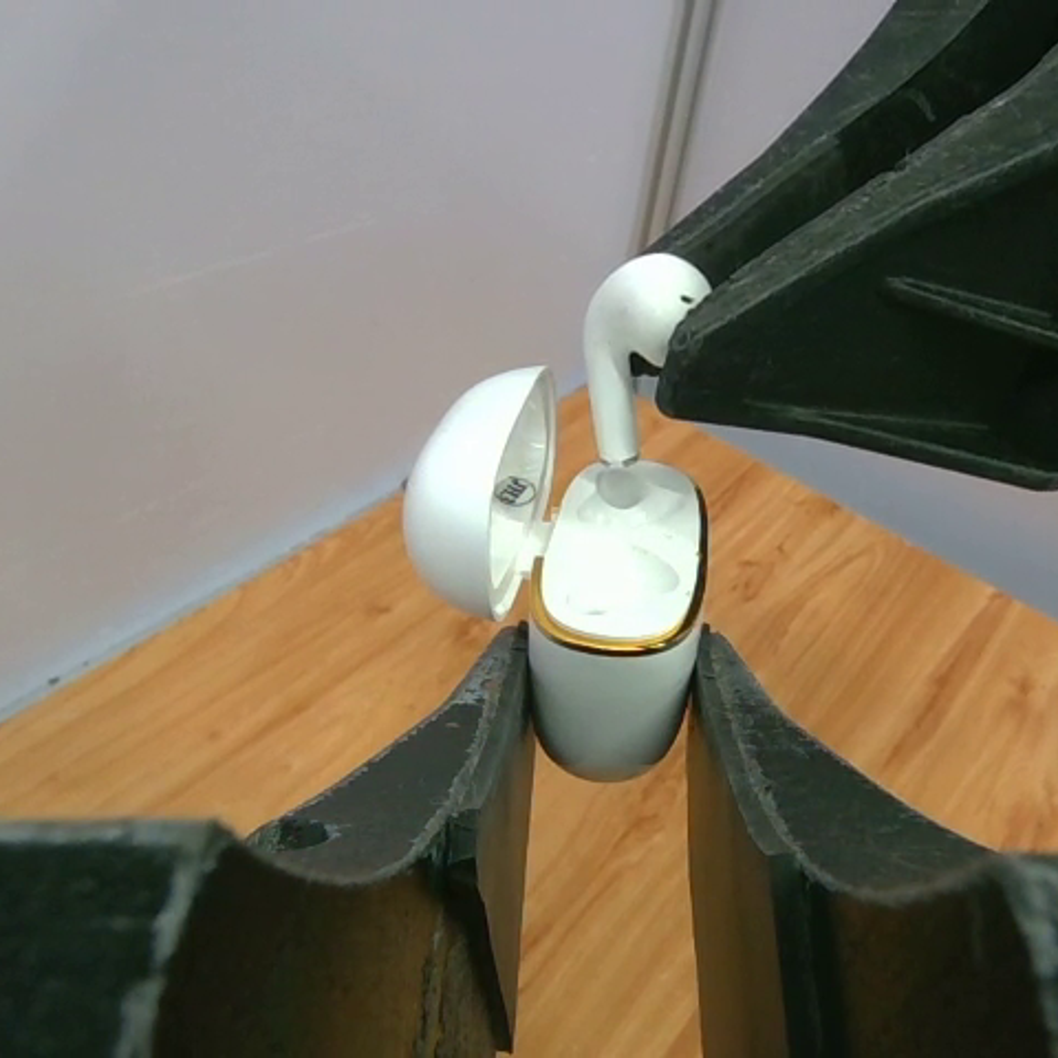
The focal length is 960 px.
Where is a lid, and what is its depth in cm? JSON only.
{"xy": [479, 483], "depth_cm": 11.4}
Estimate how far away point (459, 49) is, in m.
0.65
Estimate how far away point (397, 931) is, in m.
0.05
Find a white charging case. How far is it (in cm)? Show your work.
Pixel: (609, 560)
Edge pixels: (462, 398), (683, 705)
Size in the image = √((683 - 462)² + (705 - 398)²) = 378 px
Real size ≈ 4.9 cm
Distance from the camera = focal length × real size / size in the image = 960 × 4.9 / 378 = 12.4 cm
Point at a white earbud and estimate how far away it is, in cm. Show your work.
Pixel: (655, 285)
Edge pixels: (593, 426), (667, 256)
Size in the image = √((667 - 593)² + (426 - 256)²) = 185 px
Real size ≈ 2.6 cm
Distance from the camera = focal length × real size / size in the image = 960 × 2.6 / 185 = 13.5 cm
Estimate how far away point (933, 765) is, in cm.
68.3
